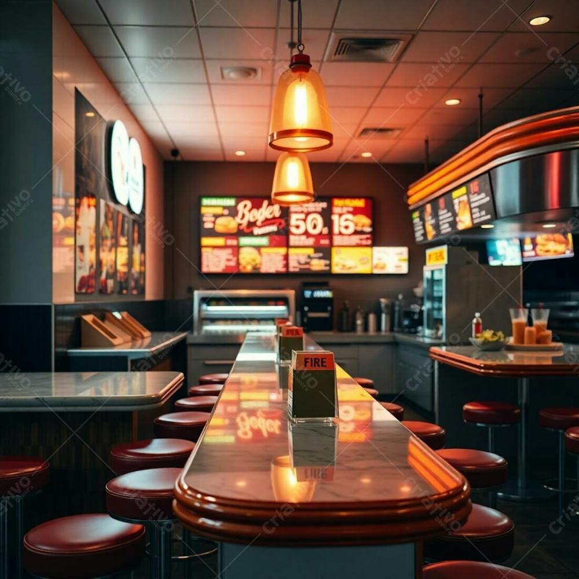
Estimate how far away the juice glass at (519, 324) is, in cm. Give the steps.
Edges: (518, 308), (521, 345)
True span: about 28.7 cm
Span in the image = sqrt((521 - 518)^2 + (345 - 308)^2) = 37 px
Focal length: about 670 px
Depth = focal length * true span / span in the image = 670 * 28.7 / 37 = 519.7 cm
